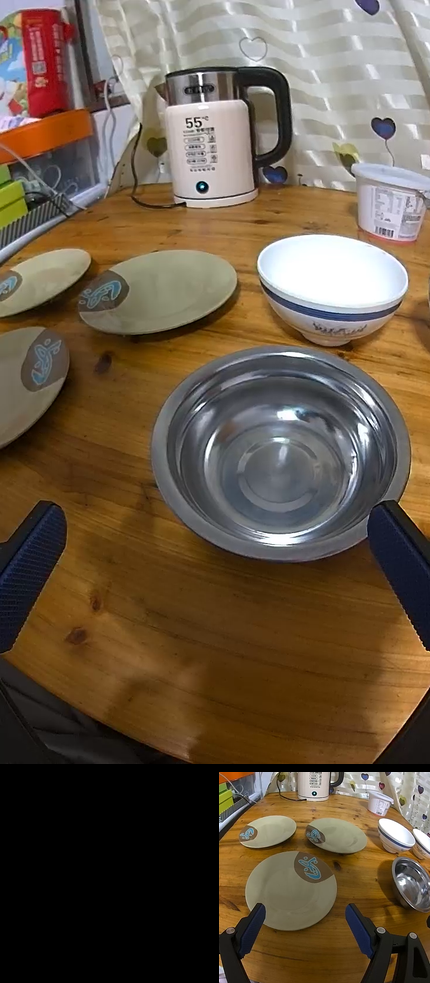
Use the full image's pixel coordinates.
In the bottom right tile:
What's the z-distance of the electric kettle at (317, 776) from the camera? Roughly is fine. around 37 centimetres
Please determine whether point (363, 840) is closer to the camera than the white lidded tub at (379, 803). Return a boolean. true
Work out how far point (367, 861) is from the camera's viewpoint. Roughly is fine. around 26 centimetres
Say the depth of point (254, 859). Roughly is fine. around 23 centimetres
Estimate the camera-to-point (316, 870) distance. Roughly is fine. around 22 centimetres
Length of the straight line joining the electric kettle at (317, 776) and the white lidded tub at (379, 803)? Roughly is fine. around 27 centimetres
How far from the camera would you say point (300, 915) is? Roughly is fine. around 17 centimetres
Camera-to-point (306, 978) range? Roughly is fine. around 12 centimetres
